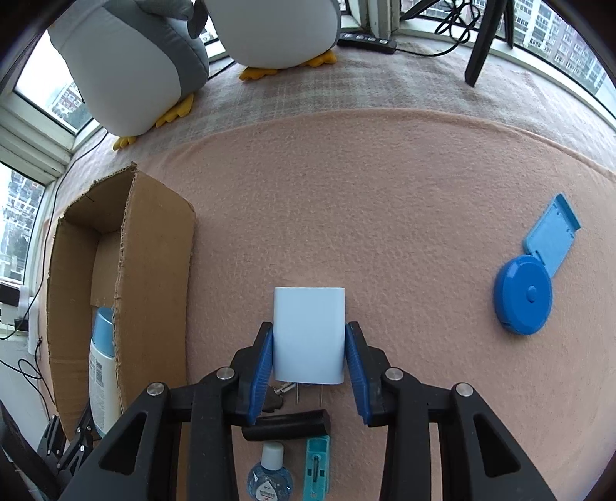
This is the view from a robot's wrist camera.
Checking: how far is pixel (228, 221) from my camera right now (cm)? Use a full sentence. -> The z-distance from the camera to pixel (228, 221) is 15.9 cm.
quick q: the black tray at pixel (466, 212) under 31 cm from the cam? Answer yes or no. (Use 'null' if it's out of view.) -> null
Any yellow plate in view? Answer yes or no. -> no
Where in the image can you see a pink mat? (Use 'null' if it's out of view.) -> (385, 212)
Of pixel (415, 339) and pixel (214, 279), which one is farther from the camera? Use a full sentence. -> Between pixel (214, 279) and pixel (415, 339), the object deeper in the scene is pixel (214, 279).
